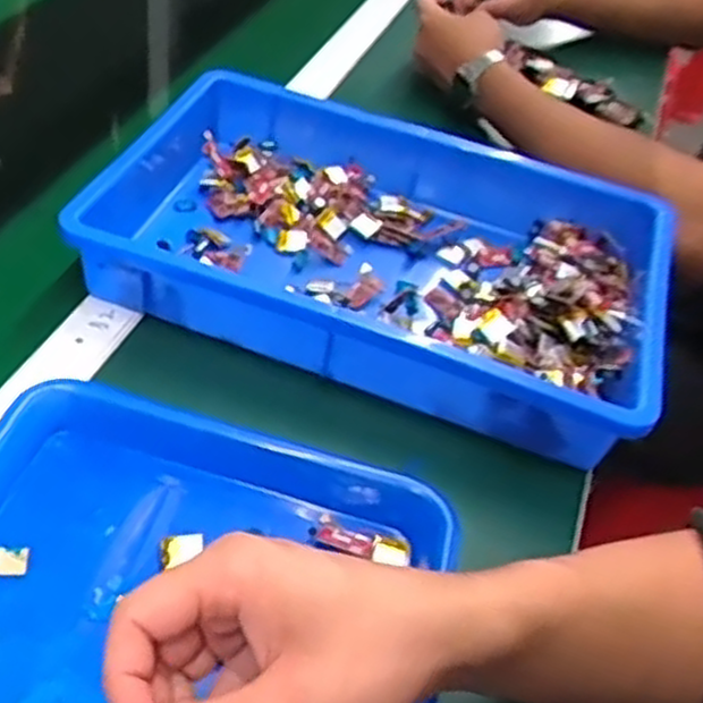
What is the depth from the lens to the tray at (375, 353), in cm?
62.0
